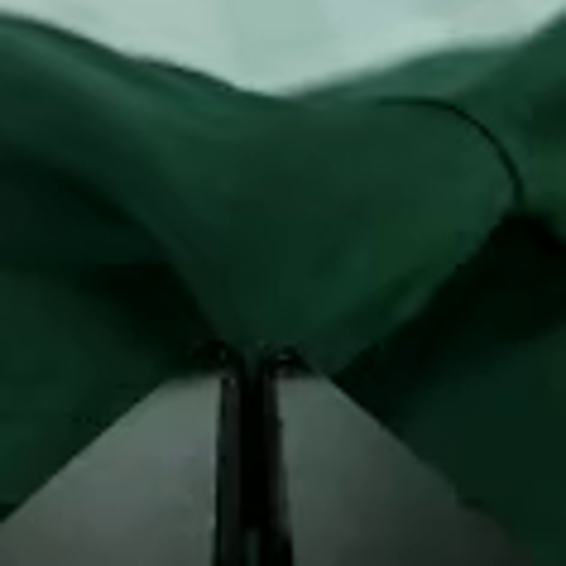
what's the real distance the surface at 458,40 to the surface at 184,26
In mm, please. 104
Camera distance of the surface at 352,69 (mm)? 388
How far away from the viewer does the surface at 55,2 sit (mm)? 346
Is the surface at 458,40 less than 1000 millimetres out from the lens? yes
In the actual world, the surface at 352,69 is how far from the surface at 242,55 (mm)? 41
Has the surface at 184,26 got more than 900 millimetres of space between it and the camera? no
